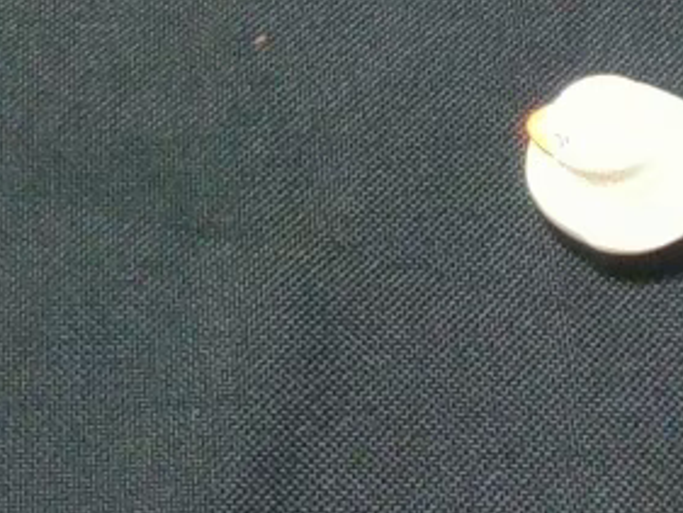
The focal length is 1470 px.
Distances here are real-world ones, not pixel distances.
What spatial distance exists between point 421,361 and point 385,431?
0.020 metres

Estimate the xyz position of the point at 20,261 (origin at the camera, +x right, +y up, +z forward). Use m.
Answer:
(-0.082, -0.001, 0.374)

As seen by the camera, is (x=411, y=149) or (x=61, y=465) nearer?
(x=61, y=465)

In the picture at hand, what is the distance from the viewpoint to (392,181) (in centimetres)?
38.6

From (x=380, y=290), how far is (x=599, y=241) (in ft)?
0.179

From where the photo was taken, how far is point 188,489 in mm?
351

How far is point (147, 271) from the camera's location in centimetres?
37.4

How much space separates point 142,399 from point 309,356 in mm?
43

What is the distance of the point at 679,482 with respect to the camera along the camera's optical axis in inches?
14.10

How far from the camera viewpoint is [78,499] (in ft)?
1.145

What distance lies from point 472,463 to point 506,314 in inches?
1.53

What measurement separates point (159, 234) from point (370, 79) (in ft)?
0.238

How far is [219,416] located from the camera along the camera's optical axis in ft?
1.175

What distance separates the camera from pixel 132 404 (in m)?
0.359

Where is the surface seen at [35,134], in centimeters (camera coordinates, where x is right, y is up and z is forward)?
(-8.2, 3.2, 38.8)

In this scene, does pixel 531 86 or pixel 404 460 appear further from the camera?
pixel 531 86

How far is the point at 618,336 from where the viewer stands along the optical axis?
0.372m

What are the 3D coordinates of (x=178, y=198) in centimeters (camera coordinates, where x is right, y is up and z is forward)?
(-4.2, 1.5, 38.2)

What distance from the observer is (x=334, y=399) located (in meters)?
0.362
